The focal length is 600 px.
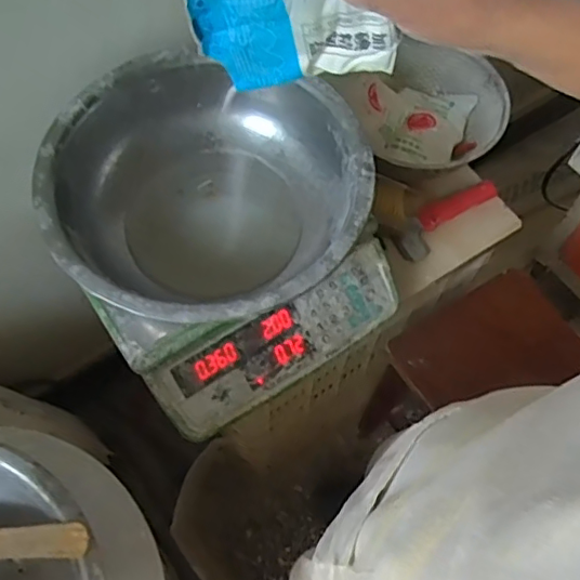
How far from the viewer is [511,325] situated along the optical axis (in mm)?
906

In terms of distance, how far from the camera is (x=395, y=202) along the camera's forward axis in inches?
33.95

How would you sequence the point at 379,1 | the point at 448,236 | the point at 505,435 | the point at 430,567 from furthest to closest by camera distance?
the point at 448,236, the point at 379,1, the point at 505,435, the point at 430,567

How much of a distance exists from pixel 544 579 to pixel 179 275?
0.53 meters

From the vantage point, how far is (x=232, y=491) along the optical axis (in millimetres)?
1167

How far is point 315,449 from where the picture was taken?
1.28 m

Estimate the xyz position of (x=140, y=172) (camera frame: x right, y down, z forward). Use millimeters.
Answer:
(-174, -136, 696)

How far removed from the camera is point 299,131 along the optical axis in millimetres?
714

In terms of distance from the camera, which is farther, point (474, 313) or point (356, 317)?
point (474, 313)

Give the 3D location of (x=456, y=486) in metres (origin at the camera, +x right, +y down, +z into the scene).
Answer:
(0.087, 0.103, 0.315)

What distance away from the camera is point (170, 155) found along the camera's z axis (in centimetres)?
71.7

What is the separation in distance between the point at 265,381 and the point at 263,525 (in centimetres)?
61.9

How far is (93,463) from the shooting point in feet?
1.83

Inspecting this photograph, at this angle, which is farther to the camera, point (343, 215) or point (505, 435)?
point (343, 215)

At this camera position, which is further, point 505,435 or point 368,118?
point 368,118

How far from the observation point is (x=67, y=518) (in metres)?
0.46

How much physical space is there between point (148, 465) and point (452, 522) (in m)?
1.02

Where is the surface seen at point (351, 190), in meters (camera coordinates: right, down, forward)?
(0.064, -0.104, 0.631)

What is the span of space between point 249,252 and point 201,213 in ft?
0.25

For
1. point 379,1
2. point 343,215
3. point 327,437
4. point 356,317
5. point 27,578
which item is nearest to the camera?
point 379,1

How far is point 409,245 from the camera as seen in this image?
0.82m

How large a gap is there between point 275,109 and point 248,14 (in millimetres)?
261

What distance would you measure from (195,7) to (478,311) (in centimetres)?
64.4
